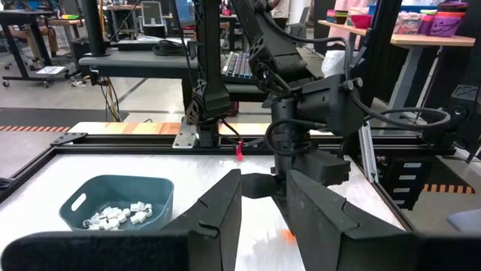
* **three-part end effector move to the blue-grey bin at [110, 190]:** left: 9.5 inches, then down: 6.9 inches, then forward: 10.6 inches
